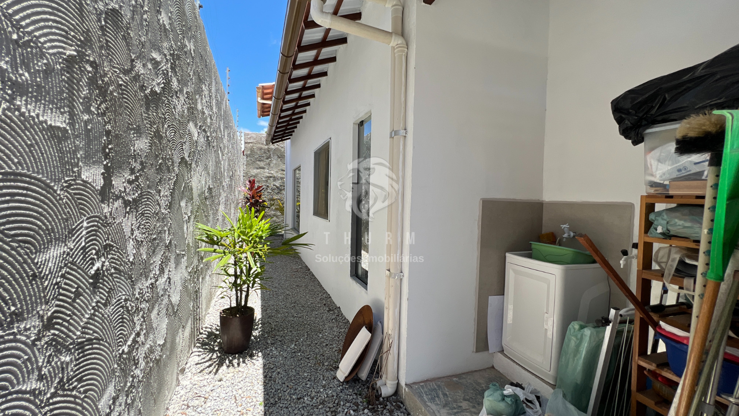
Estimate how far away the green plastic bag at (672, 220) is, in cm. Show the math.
Opposite edges: (649, 219), (702, 222)
Real span ≈ 22.4 cm
Span in the image = √((702 - 649)² + (222 - 219)²) = 53 px
Focal length ≈ 330 px
Depth = focal length × real span / span in the image = 330 × 22.4 / 53 = 139.5 cm
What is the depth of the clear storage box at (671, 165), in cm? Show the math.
Opposite edges: (676, 121), (676, 194)
Real span ≈ 31.4 cm
Span in the image = 194 - 121 = 73 px
Depth = focal length × real span / span in the image = 330 × 31.4 / 73 = 141.9 cm
